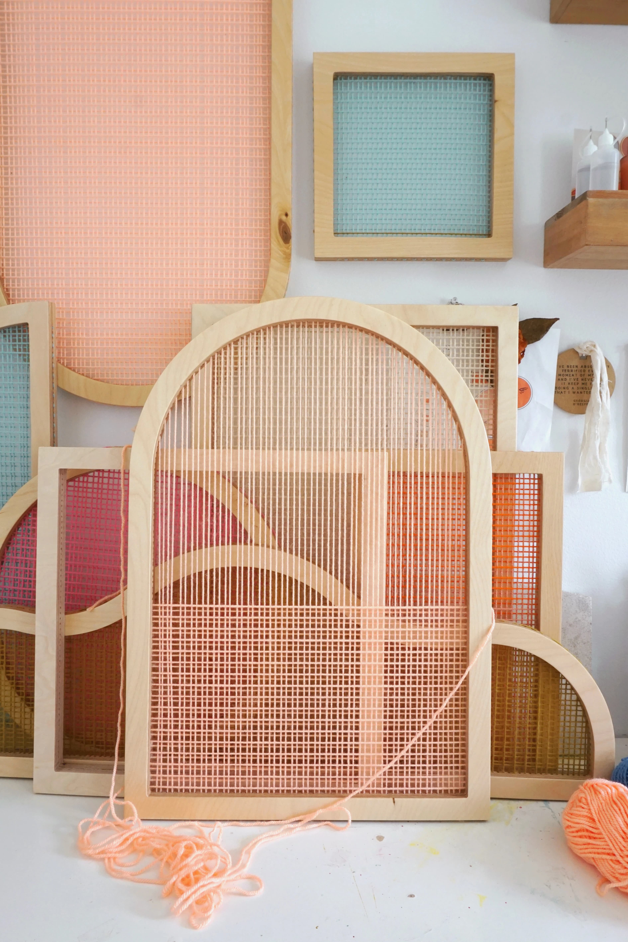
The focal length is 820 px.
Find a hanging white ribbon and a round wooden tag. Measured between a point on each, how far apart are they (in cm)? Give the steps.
Hanging white ribbon: at (596, 425), depth ~ 103.4 cm
Round wooden tag: at (576, 381), depth ~ 104.4 cm
Offset across the image ~ 6.1 cm
Depth offset = 104.4 - 103.4 = 1.0 cm
Total distance = sqrt(offset across the image**2 + depth offset**2) = sqrt(6.1**2 + 1.0**2) = 6.2 cm
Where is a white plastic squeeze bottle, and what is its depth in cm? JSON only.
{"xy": [605, 164], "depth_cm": 94.1}
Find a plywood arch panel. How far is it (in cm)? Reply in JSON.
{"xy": [362, 497], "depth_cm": 84.8}
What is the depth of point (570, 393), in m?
1.044
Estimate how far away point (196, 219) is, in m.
1.003
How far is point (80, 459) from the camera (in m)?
0.880
